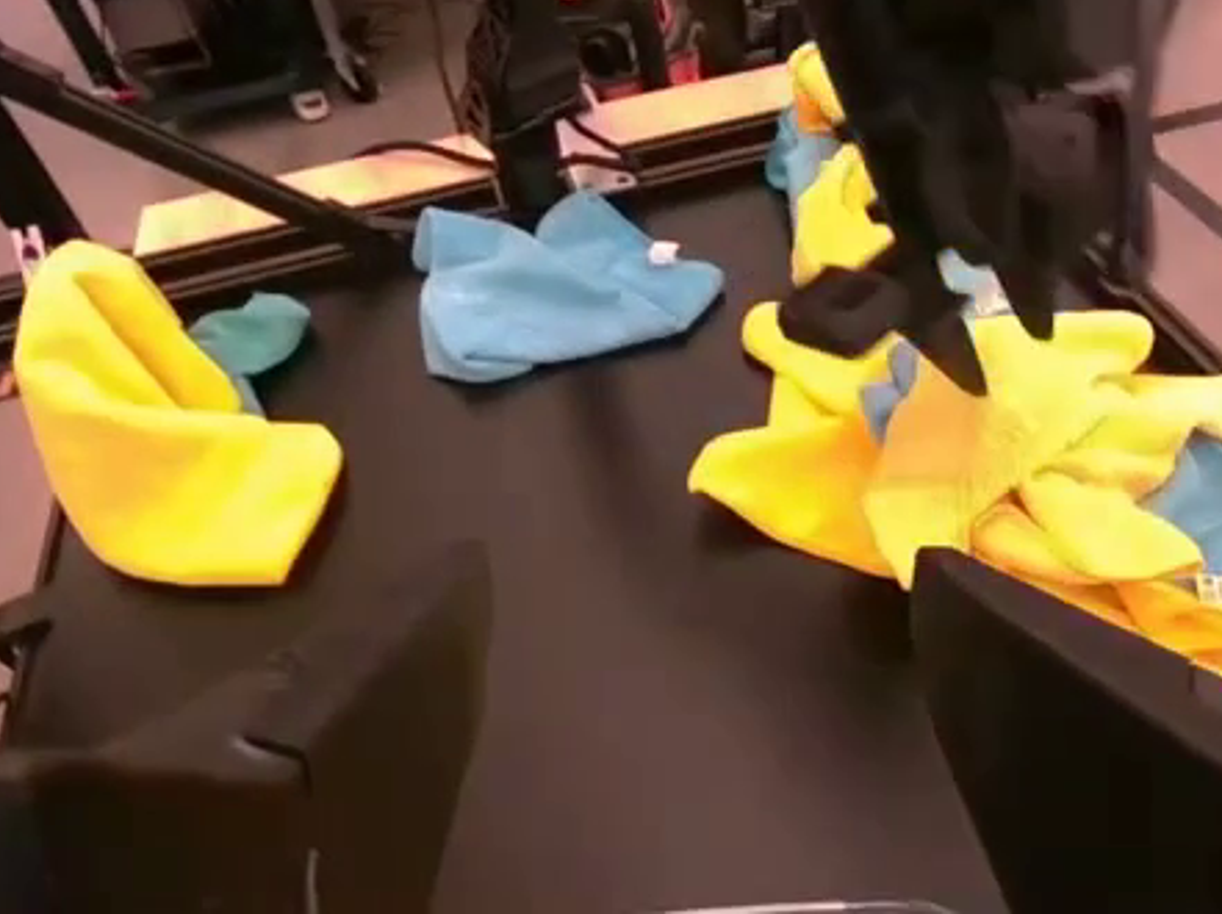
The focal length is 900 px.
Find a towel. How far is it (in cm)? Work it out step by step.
Position in the image: (555, 294)
Edge pixels: (423, 299), (712, 266)
Size in pixels = √((712 - 423)² + (299 - 266)²) = 291 px
True size ≈ 21.5 cm
Distance = focal length · true size / size in pixels = 900 · 21.5 / 291 = 66.5 cm
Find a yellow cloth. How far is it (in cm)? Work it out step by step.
Position in the image: (192, 483)
Edge pixels: (19, 323), (289, 561)
Size in pixels = √((289 - 19)² + (561 - 323)²) = 360 px
True size ≈ 20.1 cm
Distance = focal length · true size / size in pixels = 900 · 20.1 / 360 = 50.2 cm
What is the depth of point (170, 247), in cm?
76.8
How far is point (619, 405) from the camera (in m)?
0.609
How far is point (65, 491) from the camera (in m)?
0.524
